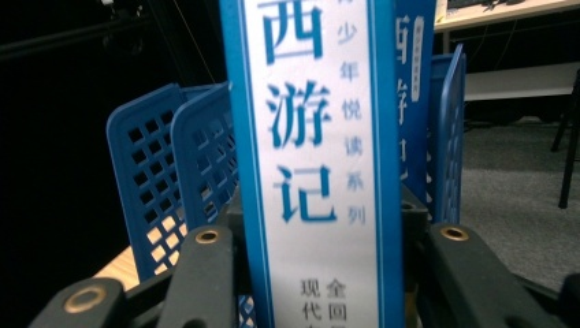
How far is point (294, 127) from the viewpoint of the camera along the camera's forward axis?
0.06 metres

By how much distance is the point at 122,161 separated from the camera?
0.25 m

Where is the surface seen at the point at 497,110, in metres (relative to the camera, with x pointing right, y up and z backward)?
(1.311, 0.339, -1.863)

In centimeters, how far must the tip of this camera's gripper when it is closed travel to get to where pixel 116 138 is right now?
20.3

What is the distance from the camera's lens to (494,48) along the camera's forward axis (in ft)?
5.52

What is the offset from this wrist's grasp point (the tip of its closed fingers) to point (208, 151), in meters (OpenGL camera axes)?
(-0.072, 0.017, -0.122)

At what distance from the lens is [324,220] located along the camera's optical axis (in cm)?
6.4

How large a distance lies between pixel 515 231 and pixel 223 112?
139.3 centimetres

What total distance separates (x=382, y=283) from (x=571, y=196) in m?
1.70

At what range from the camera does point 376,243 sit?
0.06 meters

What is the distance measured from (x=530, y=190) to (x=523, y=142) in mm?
457

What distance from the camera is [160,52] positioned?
1.26 m

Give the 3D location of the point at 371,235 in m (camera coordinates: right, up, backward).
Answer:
(0.017, -0.015, -0.062)

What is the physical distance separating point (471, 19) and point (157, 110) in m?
1.33

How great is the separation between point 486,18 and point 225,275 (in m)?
1.45

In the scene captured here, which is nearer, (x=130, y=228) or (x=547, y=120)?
(x=130, y=228)

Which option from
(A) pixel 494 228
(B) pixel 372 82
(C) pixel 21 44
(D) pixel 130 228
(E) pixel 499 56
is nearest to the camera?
(B) pixel 372 82

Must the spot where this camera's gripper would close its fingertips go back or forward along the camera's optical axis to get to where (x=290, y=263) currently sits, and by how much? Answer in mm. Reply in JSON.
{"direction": "back", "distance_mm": 47}

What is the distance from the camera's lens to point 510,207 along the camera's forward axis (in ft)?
4.27

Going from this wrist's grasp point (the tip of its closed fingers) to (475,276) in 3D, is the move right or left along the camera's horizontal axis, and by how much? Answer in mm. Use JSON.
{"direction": "right", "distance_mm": 26}

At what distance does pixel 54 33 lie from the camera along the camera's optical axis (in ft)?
3.20

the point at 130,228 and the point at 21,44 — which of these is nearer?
the point at 130,228

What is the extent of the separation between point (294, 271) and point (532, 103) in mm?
2241

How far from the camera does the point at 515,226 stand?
1.21m

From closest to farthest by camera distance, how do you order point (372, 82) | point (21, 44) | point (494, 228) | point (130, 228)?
point (372, 82) → point (130, 228) → point (21, 44) → point (494, 228)

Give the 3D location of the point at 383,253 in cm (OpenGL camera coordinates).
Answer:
(2.0, -1.9, -6.3)
